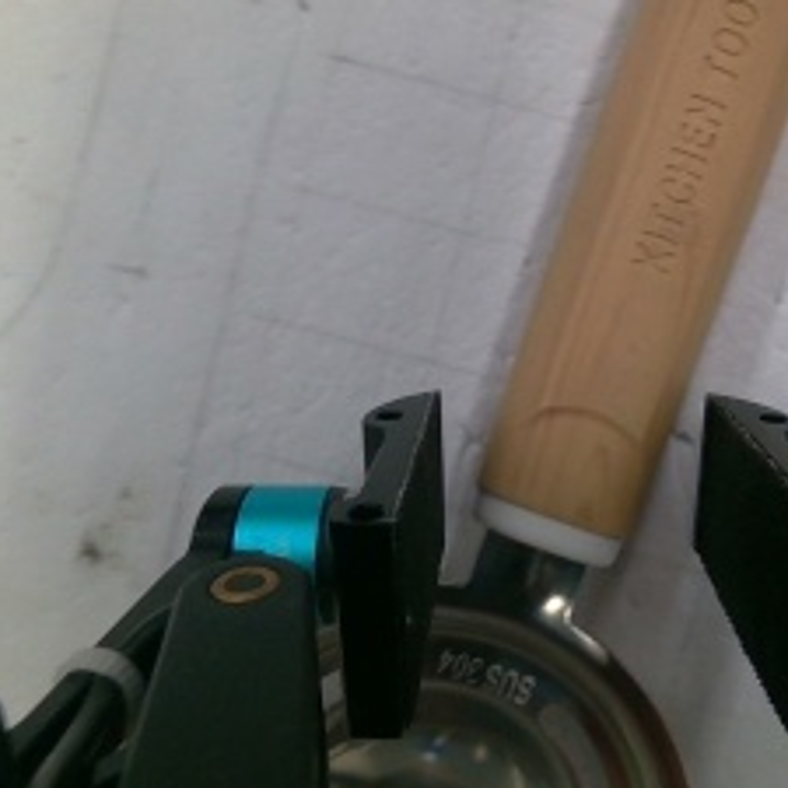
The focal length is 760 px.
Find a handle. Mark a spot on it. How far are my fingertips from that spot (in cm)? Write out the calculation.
Where the fingertips would meet: pixel (566, 470), depth ≈ 11.4 cm
Handle: pixel (653, 264), depth ≈ 9.5 cm
Forward = object depth - fingertip depth = 9.5 - 11.4 = -1.9 cm
Right of the fingertips ≈ 0.9 cm
Down from the fingertips ≈ -2.7 cm
Straight-line distance = √(forward² + right² + down²) = √((-1.9)² + 0.9² + (-2.7)²) = 3.4 cm
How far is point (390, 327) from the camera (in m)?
0.111
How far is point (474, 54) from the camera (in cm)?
10.9
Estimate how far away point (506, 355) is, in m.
0.111
